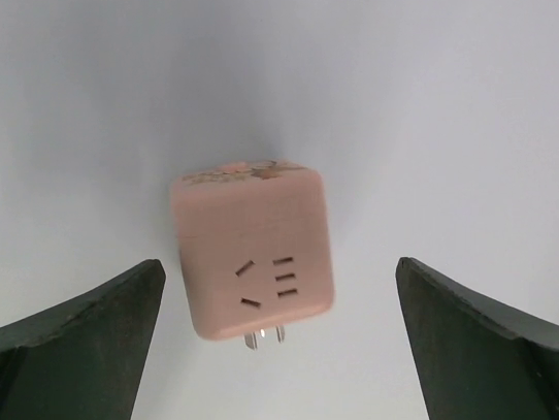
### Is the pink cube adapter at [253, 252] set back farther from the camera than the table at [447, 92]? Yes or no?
No.

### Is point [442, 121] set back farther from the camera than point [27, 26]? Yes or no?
Yes.

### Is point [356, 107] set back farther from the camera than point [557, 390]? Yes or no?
Yes.

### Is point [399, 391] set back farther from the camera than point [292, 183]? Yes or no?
Yes.

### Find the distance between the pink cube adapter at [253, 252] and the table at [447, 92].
0.149 m.

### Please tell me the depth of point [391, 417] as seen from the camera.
0.251 m.

